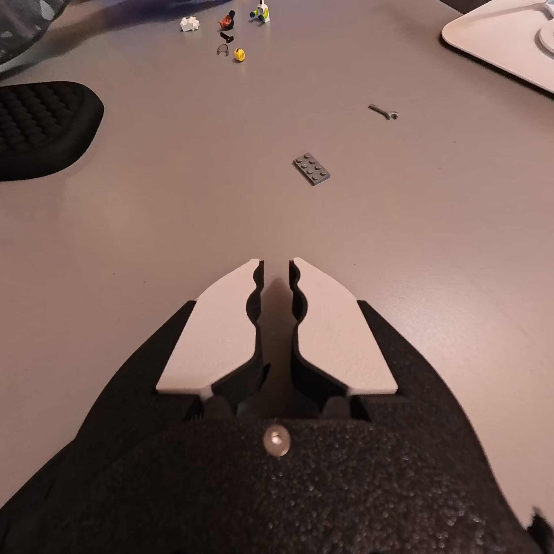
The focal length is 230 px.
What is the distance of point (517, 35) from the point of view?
23.7 centimetres

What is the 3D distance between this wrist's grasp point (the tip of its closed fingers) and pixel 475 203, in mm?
157

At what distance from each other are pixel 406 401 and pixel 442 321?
107 mm

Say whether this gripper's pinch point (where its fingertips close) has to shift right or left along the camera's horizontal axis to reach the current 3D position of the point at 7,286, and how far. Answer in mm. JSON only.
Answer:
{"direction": "left", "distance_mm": 209}

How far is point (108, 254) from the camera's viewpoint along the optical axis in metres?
0.184

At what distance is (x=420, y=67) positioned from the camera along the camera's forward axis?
0.781ft

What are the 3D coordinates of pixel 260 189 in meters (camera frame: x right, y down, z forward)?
(-0.014, -0.074, 0.196)

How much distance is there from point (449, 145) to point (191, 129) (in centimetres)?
23.7

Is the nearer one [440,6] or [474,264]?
[474,264]

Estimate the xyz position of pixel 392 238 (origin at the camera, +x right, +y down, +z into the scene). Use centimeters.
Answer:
(8.4, -2.8, 16.8)

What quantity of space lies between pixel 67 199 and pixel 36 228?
0.035 meters

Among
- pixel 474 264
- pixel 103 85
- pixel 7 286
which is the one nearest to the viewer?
pixel 474 264

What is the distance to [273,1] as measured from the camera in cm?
32.1

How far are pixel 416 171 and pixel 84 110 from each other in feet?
1.067

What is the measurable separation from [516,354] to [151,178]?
0.970 ft

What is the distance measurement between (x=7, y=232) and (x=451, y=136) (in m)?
0.392

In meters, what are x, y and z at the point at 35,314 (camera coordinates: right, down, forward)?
(-0.176, 0.027, 0.169)

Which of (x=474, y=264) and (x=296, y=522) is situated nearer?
(x=296, y=522)

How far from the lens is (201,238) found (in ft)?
0.597

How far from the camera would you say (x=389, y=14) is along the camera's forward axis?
0.923 feet

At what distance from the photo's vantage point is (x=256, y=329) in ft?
0.267

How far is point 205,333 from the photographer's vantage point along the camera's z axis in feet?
0.263

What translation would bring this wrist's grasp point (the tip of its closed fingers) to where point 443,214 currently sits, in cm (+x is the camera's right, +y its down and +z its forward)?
(12.2, -3.8, 2.7)

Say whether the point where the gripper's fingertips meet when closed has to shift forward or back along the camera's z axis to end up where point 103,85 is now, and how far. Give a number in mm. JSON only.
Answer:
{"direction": "forward", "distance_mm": 134}

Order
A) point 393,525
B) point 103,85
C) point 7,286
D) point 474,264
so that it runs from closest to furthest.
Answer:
point 393,525 → point 474,264 → point 7,286 → point 103,85

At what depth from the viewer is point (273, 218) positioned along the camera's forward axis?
184 mm
